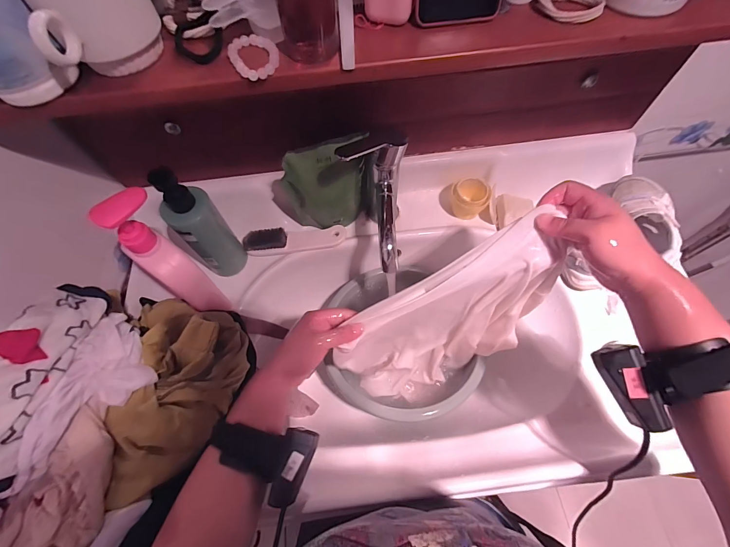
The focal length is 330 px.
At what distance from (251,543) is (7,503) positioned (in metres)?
0.216

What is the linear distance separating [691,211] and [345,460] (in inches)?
41.03

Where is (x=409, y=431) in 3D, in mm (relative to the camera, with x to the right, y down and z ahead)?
(64, 225, 475)

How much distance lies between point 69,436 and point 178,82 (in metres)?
0.335

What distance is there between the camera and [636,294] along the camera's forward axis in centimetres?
28.5

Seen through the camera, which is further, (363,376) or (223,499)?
(363,376)

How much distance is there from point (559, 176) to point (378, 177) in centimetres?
32.4

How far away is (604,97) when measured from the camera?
45.5 cm

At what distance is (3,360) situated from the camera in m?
0.270

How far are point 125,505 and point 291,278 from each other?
343 millimetres

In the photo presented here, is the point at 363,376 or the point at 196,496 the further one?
the point at 363,376

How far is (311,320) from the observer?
14.88 inches

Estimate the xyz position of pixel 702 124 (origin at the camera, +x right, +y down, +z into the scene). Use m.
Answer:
(0.542, -0.240, 0.536)

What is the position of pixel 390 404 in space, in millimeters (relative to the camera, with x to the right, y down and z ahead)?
(41, 207, 529)

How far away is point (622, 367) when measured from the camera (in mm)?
278

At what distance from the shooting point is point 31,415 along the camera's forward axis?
278mm

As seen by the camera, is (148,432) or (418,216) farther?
(418,216)

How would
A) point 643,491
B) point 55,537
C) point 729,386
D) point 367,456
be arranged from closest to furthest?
point 729,386 < point 55,537 < point 367,456 < point 643,491

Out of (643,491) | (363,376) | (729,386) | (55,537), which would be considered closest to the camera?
(729,386)

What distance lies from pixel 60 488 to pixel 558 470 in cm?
49.4

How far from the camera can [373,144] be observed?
0.381 metres

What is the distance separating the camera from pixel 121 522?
1.049 ft

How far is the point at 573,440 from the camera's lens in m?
0.437
